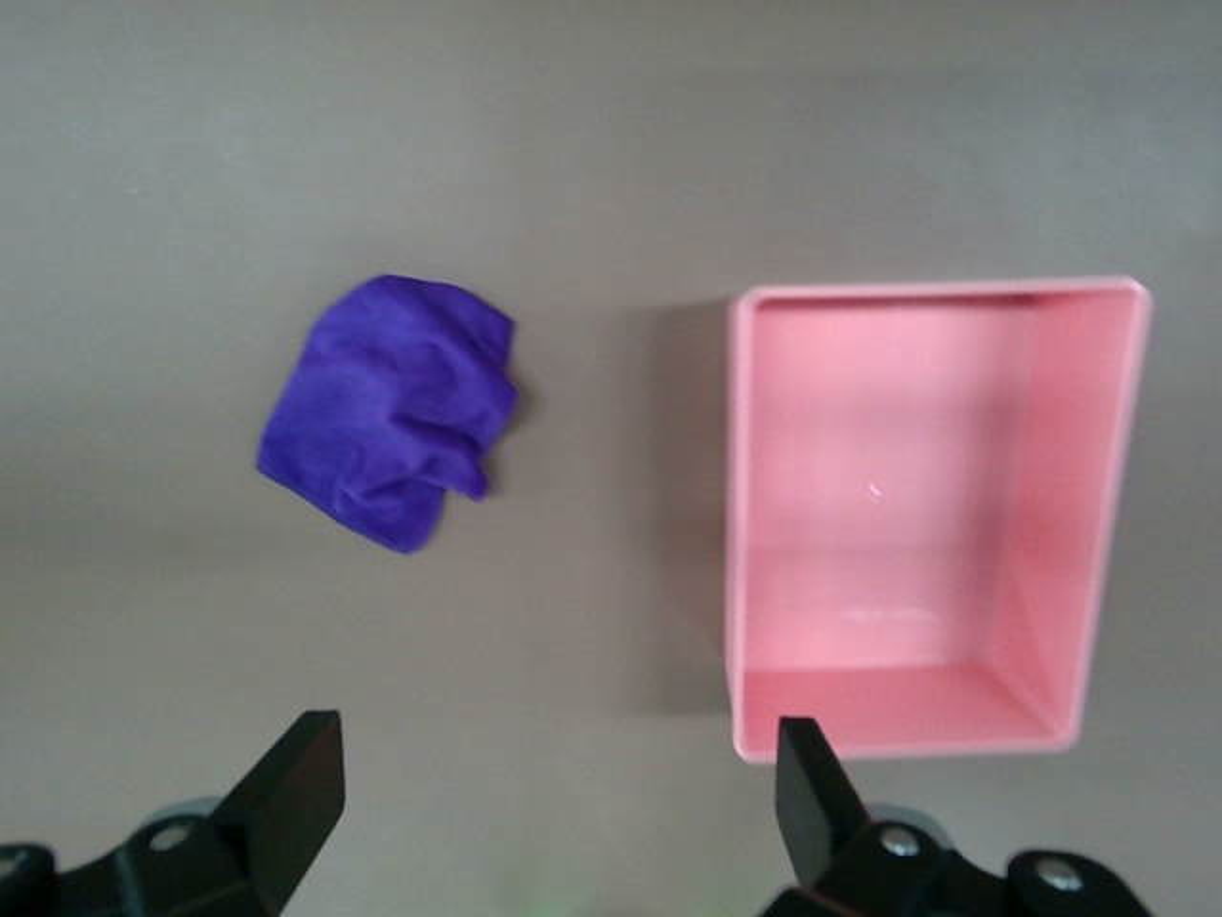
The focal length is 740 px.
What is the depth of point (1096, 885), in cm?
9.3
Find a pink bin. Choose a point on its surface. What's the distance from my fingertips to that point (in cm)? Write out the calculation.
Where the fingertips would meet: at (567, 730), depth ≈ 16.4 cm
Pink bin: at (930, 434), depth ≈ 55.5 cm
Forward = object depth − fingertip depth = 55.5 − 16.4 = 39.1 cm
Right of the fingertips ≈ 24.8 cm
Down from the fingertips ≈ -8.0 cm
Total distance = √(forward² + right² + down²) = √(39.1² + 24.8² + (-8.0)²) = 47.0 cm
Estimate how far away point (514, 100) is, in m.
0.489
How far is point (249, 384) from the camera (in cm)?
53.9
